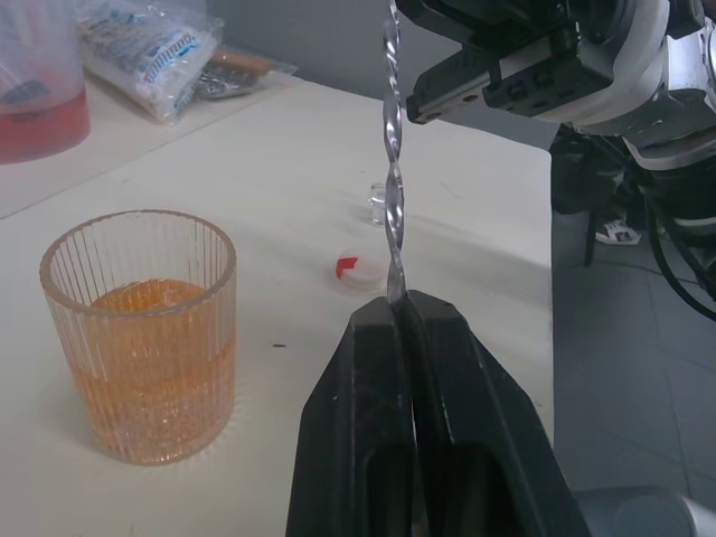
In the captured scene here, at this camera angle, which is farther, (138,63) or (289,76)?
(289,76)

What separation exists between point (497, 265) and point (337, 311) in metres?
0.154

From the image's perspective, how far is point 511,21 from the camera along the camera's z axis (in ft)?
0.497

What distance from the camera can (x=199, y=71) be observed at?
481 mm

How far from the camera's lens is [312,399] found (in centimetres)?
6.8

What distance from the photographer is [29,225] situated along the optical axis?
303mm

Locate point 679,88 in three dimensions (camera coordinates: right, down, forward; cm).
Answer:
(14.6, -8.1, 19.9)

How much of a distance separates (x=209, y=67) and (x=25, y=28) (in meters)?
0.235

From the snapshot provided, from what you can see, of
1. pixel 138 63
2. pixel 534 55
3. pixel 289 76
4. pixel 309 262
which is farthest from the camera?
pixel 289 76

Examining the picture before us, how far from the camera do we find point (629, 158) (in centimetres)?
26.4

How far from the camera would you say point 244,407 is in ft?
0.723

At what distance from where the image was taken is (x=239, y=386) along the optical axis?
0.756 ft

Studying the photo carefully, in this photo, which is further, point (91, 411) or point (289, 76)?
point (289, 76)

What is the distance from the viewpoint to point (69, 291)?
0.540 ft

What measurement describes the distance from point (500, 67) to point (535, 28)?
0.016m

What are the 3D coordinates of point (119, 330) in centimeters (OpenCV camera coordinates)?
(-8.4, 2.3, 15.0)

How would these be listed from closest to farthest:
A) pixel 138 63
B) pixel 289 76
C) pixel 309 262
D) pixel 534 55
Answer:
1. pixel 534 55
2. pixel 309 262
3. pixel 138 63
4. pixel 289 76

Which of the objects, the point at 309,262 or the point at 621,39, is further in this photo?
the point at 309,262

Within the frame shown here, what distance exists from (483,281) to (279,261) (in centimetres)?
15.9

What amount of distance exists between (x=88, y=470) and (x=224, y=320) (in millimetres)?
91

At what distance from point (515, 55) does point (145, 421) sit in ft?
0.662

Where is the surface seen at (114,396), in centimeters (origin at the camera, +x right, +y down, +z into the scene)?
(-9.7, 5.2, 16.9)

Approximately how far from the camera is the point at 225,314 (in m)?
0.172
